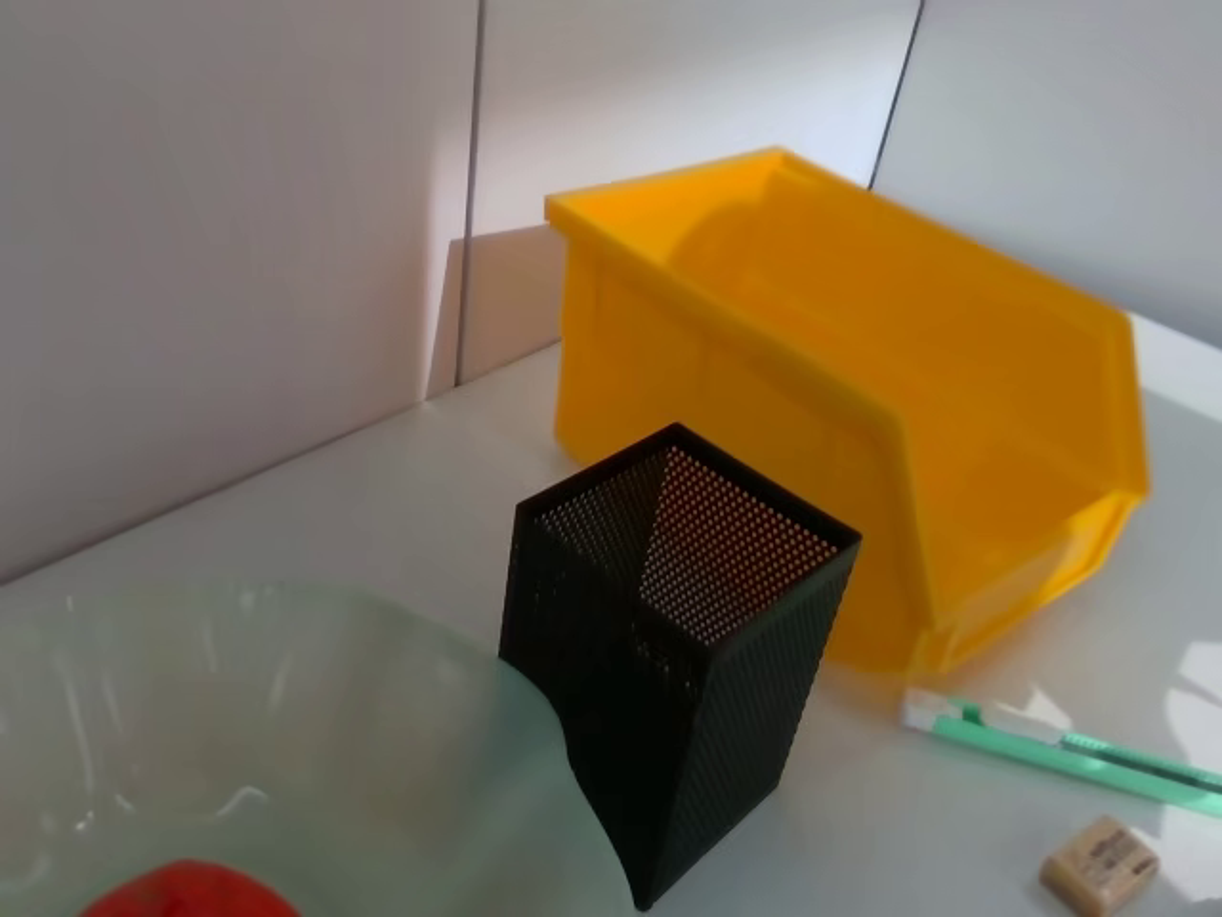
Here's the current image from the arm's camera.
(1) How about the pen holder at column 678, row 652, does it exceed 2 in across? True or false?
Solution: true
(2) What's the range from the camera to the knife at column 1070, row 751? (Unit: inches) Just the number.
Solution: 16.1
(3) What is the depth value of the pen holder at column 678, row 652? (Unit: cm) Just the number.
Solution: 29.4
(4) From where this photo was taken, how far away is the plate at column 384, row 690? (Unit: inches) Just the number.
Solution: 13.9
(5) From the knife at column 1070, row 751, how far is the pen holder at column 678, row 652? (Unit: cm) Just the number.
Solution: 19.1
